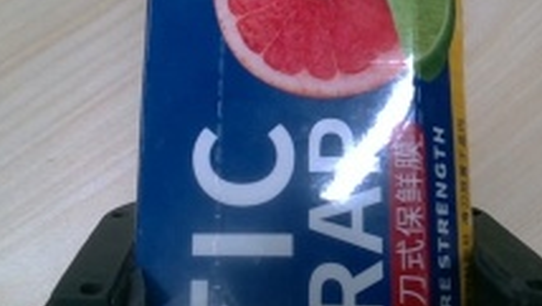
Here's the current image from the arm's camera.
Can you see the plastic wrap box?
Yes.
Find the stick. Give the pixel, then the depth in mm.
This image doesn't seem to have a stick in it.
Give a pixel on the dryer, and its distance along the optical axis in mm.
I can't see the dryer here.
